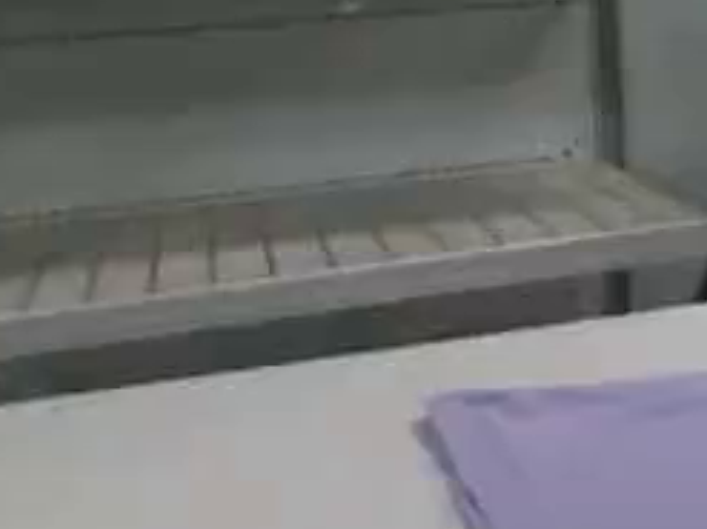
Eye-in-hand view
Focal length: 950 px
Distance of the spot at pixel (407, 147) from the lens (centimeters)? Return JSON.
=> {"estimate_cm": 128}
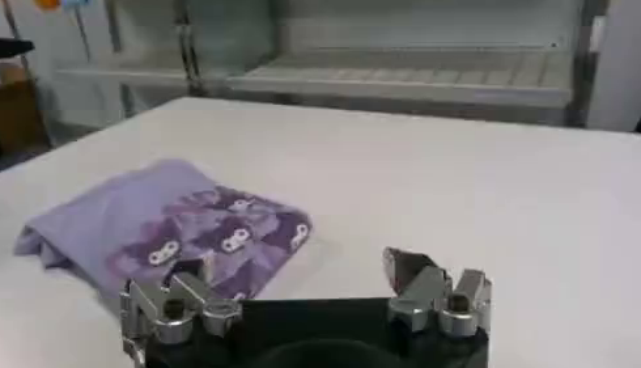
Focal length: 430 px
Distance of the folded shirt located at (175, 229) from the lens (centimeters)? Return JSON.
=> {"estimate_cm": 38}
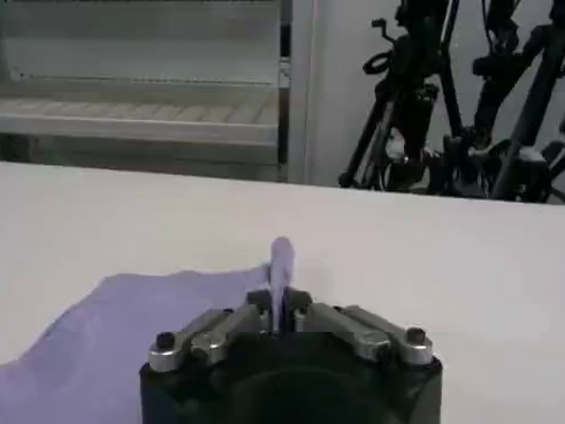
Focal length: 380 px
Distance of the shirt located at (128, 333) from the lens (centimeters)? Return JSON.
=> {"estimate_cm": 20}
